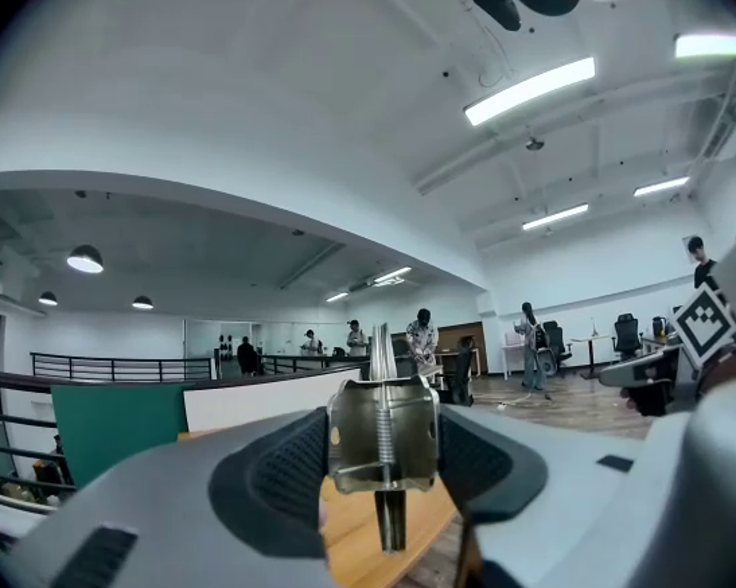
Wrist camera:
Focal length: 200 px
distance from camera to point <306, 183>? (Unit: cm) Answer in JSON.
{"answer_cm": 158.6}

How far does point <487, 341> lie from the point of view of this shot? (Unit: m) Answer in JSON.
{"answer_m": 4.259}

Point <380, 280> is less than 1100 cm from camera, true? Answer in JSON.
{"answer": true}

